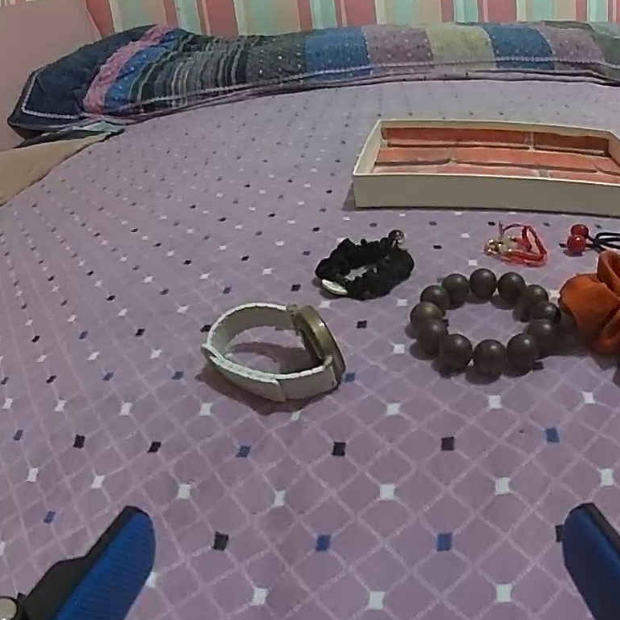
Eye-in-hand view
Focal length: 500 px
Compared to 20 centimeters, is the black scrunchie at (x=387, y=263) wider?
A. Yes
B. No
B.
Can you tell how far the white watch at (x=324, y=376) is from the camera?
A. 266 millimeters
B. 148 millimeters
A.
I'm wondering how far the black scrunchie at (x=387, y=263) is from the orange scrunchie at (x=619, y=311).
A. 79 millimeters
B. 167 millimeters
B.
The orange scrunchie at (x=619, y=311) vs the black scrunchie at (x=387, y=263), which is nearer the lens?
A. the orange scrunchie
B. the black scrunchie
A.
